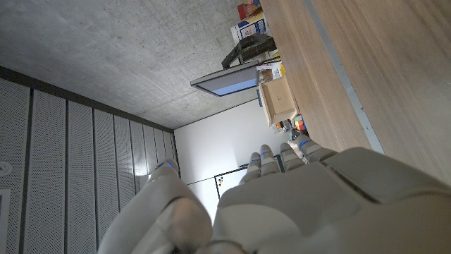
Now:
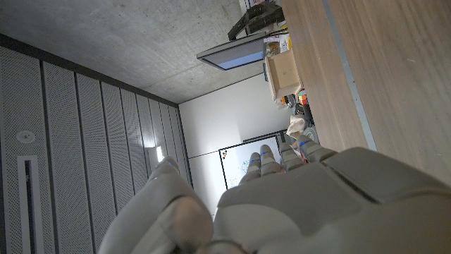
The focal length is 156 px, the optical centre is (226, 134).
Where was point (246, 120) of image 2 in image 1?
[242, 144]
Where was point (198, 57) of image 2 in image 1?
[192, 84]
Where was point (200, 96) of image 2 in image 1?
[195, 121]
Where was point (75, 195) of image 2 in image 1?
[50, 234]
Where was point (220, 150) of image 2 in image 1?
[216, 177]
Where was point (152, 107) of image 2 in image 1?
[146, 133]
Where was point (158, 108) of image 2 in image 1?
[152, 134]
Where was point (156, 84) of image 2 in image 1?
[151, 110]
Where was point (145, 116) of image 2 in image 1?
[138, 142]
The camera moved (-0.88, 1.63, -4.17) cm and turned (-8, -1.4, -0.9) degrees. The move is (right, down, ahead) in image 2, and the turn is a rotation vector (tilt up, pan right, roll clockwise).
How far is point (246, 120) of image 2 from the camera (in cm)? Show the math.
In image 1: (242, 144)
Lens distortion: small
With the camera's turn undone = (242, 144) rotated by (8, 1.4, 0.9) degrees = (246, 122)
Parallax in y = 122 − 120 = 2 px, too small to triangulate
Depth ≈ 240.4 cm
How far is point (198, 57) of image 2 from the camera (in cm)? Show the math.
In image 1: (192, 84)
Lens distortion: small, but non-square pixels can throw off triangulation
Depth ≈ 84.5 cm
